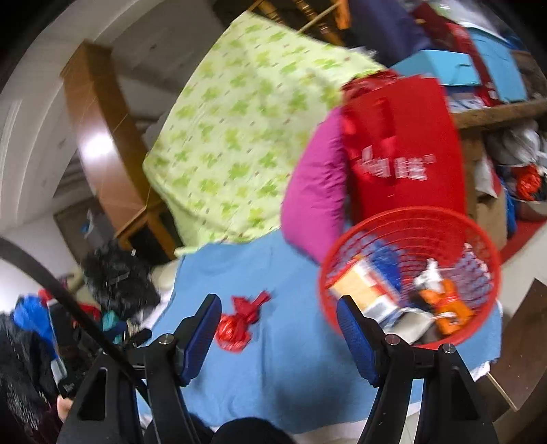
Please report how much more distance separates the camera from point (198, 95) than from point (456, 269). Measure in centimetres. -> 79.1
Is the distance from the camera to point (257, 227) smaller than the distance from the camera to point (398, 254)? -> No.
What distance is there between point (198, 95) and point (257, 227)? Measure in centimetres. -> 94.6
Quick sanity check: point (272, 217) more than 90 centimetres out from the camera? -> Yes.
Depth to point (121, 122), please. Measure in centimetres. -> 103.3
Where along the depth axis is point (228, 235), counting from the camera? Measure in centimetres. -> 105.7
